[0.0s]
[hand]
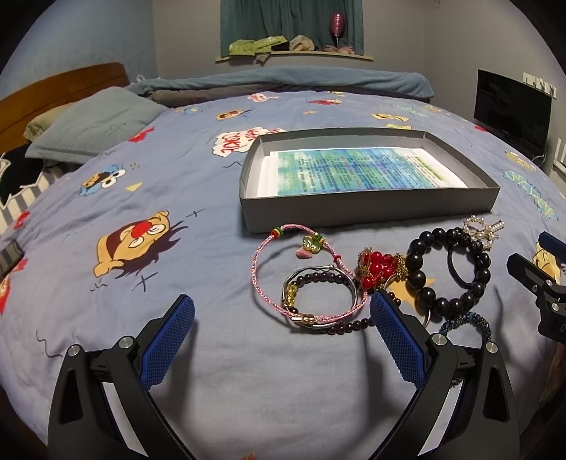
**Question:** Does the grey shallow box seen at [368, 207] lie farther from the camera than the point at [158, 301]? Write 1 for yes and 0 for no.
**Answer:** 1

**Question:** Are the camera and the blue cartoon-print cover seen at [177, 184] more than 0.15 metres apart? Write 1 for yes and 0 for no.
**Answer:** 1

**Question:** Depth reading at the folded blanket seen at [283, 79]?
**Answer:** 0.958 metres

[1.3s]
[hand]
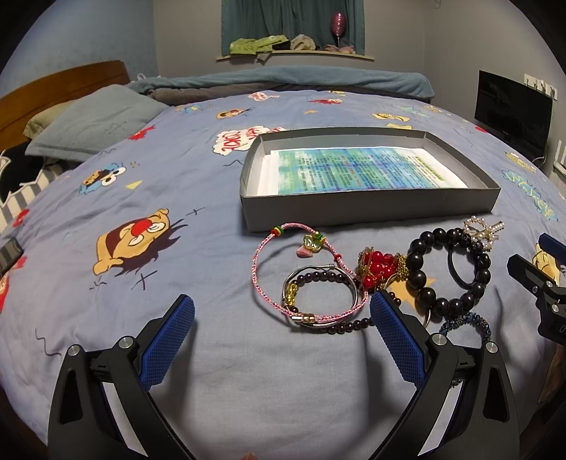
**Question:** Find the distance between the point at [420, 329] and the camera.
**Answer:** 0.069 metres

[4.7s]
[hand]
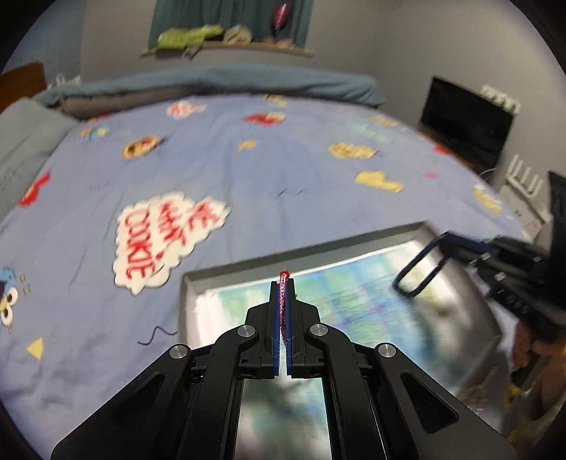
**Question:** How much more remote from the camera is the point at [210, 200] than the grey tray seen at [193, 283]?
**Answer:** 0.108 metres

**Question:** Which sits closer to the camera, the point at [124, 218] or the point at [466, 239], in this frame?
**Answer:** The point at [466, 239]

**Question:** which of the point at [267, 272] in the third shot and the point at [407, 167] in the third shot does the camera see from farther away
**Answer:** The point at [407, 167] in the third shot

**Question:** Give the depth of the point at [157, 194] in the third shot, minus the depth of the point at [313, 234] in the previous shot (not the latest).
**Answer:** 0.112 metres

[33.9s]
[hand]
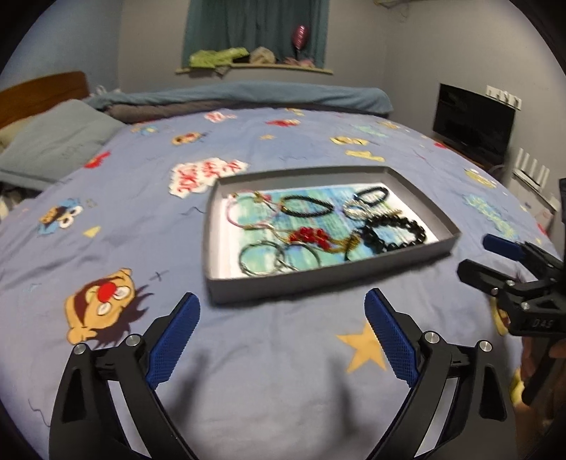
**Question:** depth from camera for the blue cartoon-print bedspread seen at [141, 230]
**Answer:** 0.250 metres

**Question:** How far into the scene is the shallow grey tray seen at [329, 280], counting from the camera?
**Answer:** 0.187 metres

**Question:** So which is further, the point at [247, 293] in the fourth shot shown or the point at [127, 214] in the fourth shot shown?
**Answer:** The point at [127, 214] in the fourth shot shown

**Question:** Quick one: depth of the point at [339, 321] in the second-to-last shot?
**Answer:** 0.182 metres

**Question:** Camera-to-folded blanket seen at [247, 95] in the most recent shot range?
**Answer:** 0.978 metres

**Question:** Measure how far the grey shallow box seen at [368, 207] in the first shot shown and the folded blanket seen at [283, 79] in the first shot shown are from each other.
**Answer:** 1.104 metres

